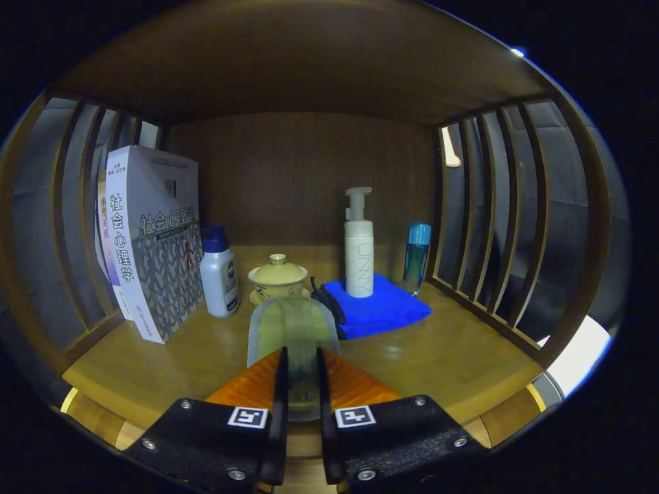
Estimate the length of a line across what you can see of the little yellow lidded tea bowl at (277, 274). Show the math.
True span: about 7.4 cm
Edge pixels: (252, 281), (306, 272)
Span in the image = sqrt((306 - 252)^2 + (281 - 272)^2) = 55 px
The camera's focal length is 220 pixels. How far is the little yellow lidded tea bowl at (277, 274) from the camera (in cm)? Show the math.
Distance = focal length * true span / span in the image = 220 * 7.4 / 55 = 29.6 cm
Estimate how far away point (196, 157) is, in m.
0.338
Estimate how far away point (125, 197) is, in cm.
15.6
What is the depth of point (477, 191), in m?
0.249
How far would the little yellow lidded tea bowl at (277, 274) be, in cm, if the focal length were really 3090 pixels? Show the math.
Distance = focal length * true span / span in the image = 3090 * 7.4 / 55 = 415.7 cm
